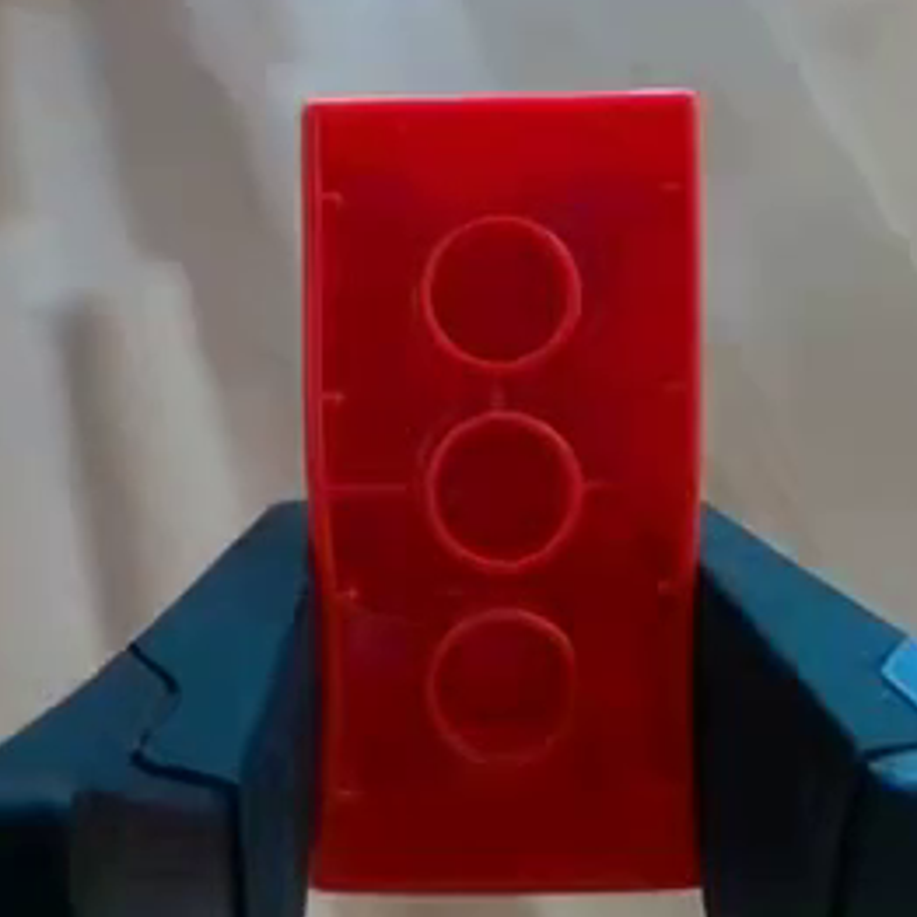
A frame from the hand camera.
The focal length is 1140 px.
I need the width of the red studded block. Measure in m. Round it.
0.03
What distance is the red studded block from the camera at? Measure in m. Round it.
0.09
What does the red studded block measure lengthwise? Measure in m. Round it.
0.06
